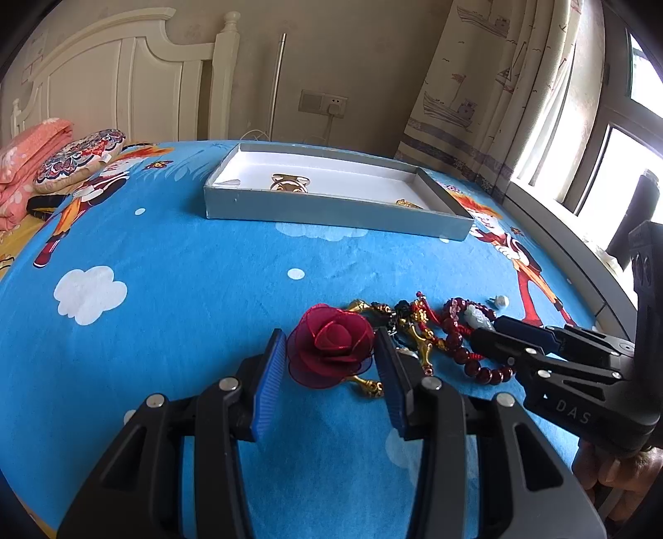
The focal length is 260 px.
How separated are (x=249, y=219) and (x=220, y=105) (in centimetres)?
78.5

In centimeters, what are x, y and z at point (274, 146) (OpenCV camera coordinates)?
(-8.2, -18.5, 33.8)

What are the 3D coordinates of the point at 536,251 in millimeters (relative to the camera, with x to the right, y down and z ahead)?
(365, -39, 343)

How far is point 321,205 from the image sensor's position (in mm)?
230

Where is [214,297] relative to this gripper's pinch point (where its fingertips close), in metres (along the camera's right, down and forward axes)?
(-0.078, -0.019, 0.029)

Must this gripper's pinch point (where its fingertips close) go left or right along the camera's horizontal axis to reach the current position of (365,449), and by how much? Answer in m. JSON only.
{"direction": "right", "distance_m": 0.018}

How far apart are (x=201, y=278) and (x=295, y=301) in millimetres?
72

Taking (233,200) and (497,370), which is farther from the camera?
(233,200)

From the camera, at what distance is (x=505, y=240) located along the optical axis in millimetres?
329

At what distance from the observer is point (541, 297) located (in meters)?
0.240

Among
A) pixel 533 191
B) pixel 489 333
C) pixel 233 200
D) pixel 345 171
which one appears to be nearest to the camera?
pixel 489 333

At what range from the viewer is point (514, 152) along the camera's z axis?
0.417m

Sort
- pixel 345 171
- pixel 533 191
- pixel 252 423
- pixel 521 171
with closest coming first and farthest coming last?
pixel 252 423 → pixel 345 171 → pixel 533 191 → pixel 521 171

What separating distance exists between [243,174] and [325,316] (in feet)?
0.862

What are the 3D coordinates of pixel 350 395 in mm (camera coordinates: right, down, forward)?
(11, 67, 128)

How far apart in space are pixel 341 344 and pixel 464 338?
0.108 metres

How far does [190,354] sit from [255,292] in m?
0.063

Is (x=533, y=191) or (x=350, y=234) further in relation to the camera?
(x=533, y=191)

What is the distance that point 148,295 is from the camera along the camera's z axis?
14.6 cm

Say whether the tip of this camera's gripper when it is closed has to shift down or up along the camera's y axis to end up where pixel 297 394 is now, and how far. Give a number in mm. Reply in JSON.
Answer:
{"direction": "down", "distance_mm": 29}

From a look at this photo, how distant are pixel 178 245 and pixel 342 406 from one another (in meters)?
0.178

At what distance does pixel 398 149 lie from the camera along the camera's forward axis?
0.741 m

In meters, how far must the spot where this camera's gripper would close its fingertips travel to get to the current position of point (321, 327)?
0.015

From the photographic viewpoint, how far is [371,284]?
0.198 m

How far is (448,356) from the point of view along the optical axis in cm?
15.7

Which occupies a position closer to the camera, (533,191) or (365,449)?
(365,449)

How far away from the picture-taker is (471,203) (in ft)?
1.374
